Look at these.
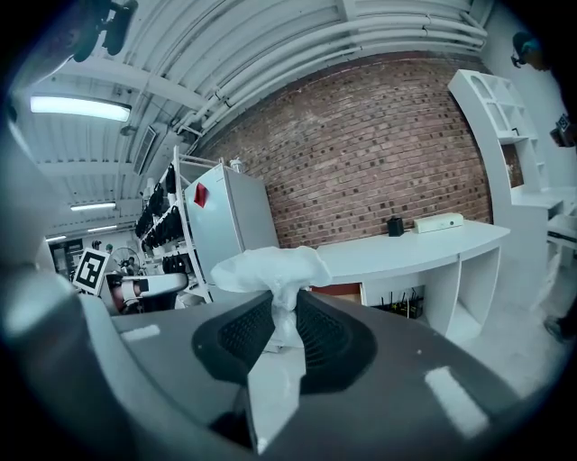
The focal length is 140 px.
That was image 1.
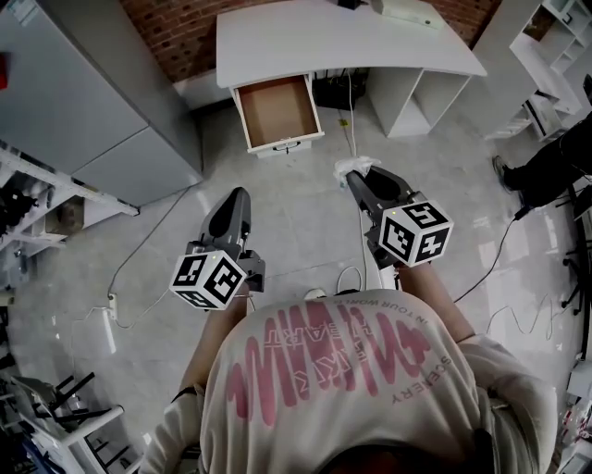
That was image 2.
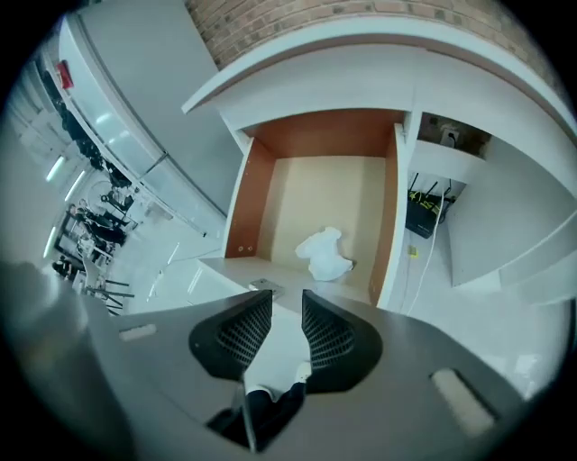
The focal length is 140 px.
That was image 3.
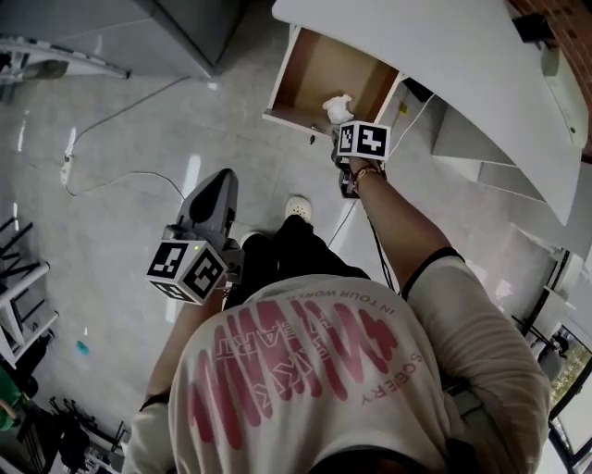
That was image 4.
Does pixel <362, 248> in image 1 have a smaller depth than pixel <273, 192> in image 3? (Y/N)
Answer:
N
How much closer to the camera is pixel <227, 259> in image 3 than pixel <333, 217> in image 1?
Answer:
0.906 m
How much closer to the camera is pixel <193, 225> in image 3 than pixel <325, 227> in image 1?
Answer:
0.259 m
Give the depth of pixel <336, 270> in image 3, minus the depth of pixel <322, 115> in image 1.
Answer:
-0.820 m
